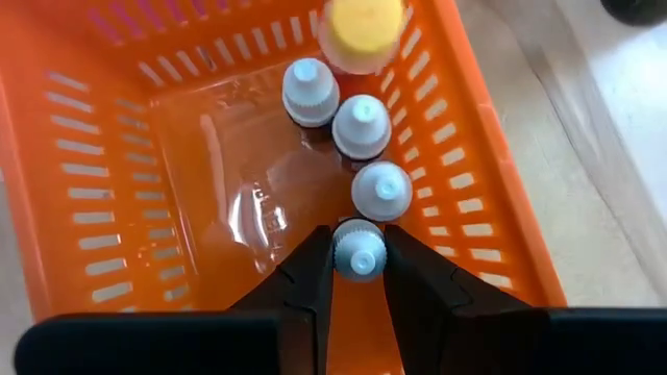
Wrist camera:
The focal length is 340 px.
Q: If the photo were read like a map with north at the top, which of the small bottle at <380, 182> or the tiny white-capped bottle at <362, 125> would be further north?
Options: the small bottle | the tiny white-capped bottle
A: the tiny white-capped bottle
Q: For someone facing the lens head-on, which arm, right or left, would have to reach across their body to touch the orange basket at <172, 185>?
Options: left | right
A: left
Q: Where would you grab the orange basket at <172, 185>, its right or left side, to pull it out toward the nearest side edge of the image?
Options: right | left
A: left
